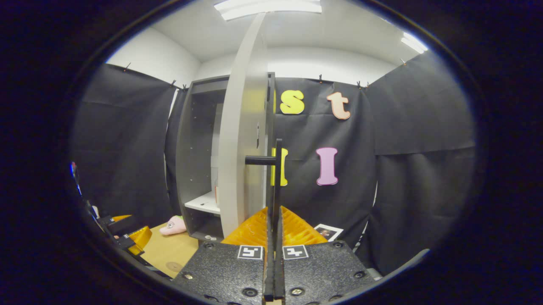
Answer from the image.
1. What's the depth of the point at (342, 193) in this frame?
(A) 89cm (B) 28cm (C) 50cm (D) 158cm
(A) 89cm
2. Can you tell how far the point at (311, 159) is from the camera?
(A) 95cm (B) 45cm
(A) 95cm
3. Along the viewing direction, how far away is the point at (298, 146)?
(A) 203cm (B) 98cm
(B) 98cm
